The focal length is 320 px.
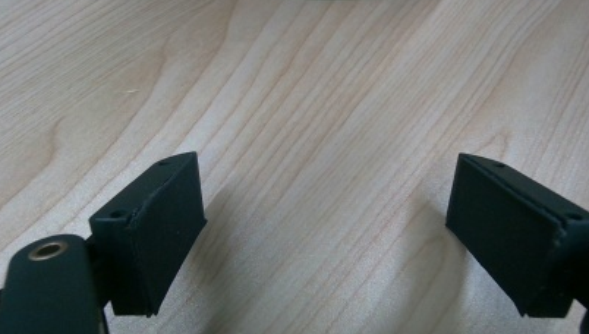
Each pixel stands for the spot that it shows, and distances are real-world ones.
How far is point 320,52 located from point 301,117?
1.35 inches

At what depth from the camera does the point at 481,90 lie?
0.407ft

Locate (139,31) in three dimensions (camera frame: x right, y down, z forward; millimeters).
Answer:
(-68, -60, 140)

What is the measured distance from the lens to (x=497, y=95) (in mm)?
123

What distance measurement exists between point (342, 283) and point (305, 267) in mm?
12

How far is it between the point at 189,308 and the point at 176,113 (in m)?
0.069

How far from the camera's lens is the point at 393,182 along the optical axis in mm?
107

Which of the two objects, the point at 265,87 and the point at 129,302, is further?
the point at 265,87

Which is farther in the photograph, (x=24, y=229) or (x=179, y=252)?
(x=24, y=229)

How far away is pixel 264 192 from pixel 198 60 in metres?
0.066

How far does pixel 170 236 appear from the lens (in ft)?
0.243

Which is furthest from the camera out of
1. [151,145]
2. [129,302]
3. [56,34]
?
[56,34]

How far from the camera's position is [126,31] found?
0.141 m

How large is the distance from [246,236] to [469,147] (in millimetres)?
84

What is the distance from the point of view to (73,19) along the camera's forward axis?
0.144 metres

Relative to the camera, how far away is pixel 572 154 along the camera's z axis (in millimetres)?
111

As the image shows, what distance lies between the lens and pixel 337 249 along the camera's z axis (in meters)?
0.098

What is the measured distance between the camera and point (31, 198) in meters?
0.106

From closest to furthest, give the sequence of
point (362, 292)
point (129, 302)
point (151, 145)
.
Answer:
point (129, 302) → point (362, 292) → point (151, 145)

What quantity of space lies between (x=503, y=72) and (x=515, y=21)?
3.3cm

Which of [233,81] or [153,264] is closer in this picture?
[153,264]

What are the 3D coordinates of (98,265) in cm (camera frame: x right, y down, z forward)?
(-3.7, 1.9, 6.1)

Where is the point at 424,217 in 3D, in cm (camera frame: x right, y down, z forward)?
(4.2, 1.6, 10.2)
